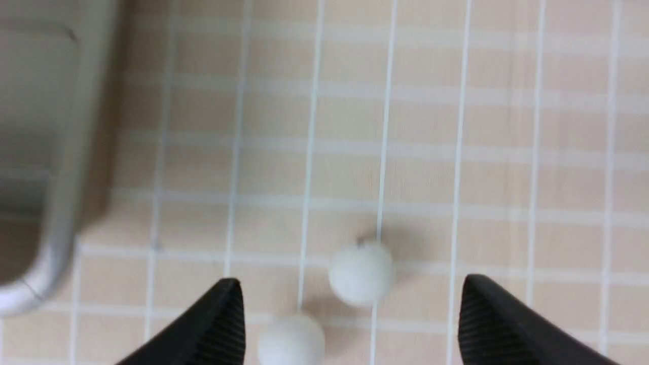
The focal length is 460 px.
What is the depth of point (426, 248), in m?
0.302
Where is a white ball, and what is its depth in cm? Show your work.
Pixel: (291, 340)
Opposite edges: (259, 339), (324, 339)
Size in the image = 324 - 259 = 65 px
Physical size ≈ 4.1 cm
Depth = focal length × physical size / size in the image = 460 × 4.1 / 65 = 29.0 cm
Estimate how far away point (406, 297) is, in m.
0.300
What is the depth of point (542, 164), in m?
0.305
